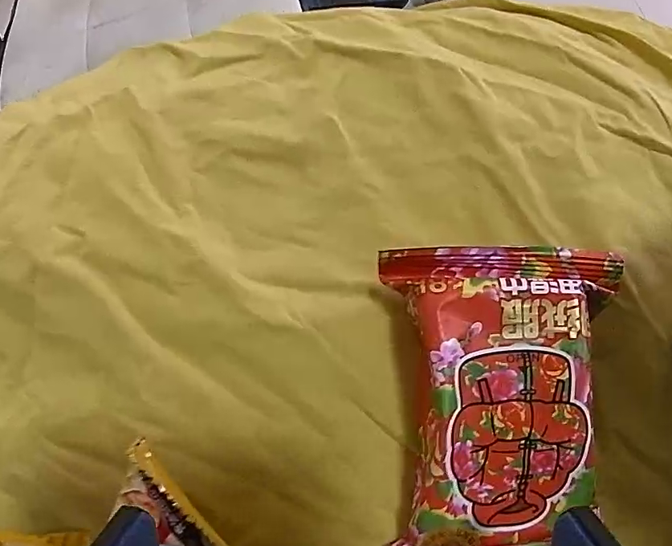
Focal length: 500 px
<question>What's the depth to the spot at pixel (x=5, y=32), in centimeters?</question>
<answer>Approx. 54.1 cm</answer>
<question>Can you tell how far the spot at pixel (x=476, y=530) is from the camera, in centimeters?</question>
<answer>Approx. 12.5 cm</answer>
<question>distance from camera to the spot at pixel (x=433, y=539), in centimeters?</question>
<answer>Approx. 12.7 cm</answer>
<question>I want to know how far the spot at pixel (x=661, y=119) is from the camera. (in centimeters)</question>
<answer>Approx. 18.0 cm</answer>
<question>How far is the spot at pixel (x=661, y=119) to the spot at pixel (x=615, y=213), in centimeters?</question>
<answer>Approx. 6.2 cm</answer>
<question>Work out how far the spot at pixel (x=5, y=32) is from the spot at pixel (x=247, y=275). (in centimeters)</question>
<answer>Approx. 69.8 cm</answer>
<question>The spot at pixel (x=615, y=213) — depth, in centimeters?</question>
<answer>Approx. 16.8 cm</answer>
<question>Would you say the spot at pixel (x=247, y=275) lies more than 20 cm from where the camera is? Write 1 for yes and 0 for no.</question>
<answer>0</answer>
